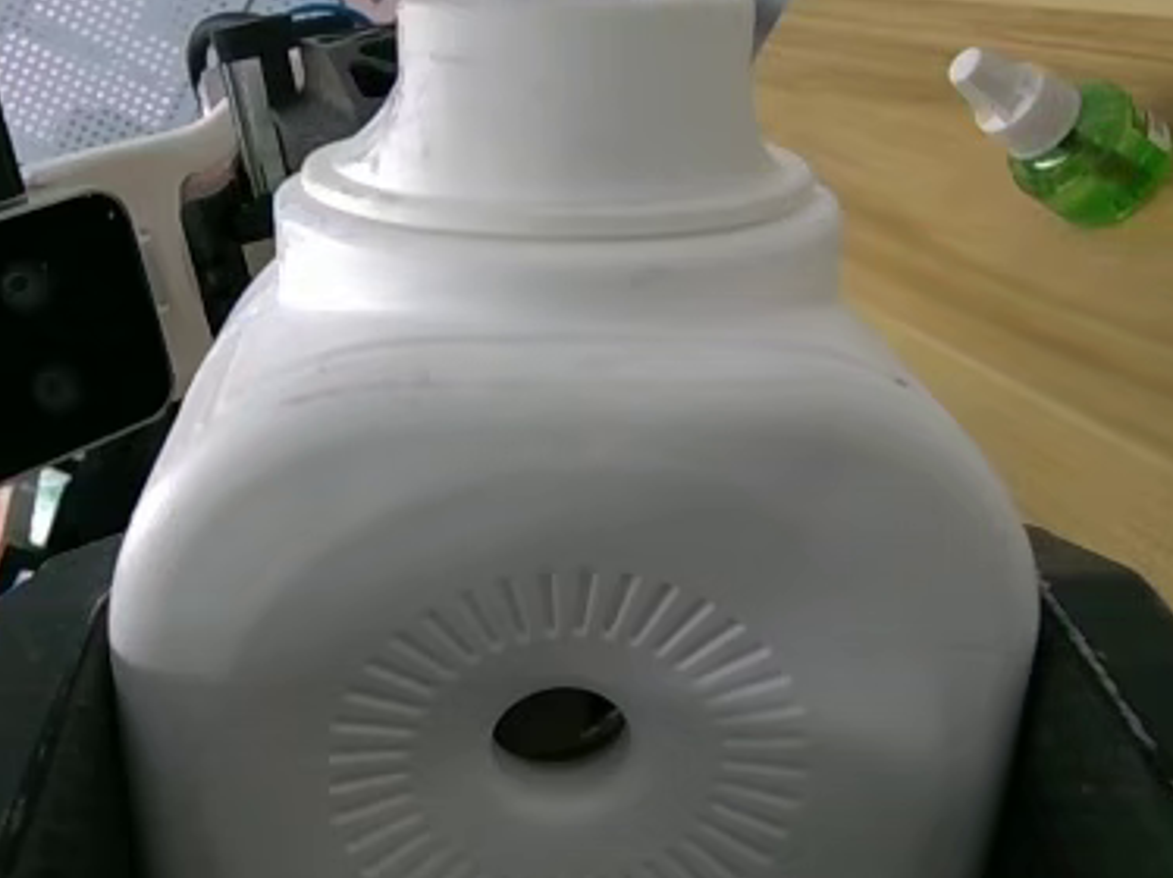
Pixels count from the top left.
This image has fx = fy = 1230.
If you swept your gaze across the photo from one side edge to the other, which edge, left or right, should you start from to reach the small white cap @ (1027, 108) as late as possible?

left

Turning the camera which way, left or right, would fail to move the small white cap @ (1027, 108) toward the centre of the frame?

left

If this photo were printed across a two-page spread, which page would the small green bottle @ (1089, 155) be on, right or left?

right

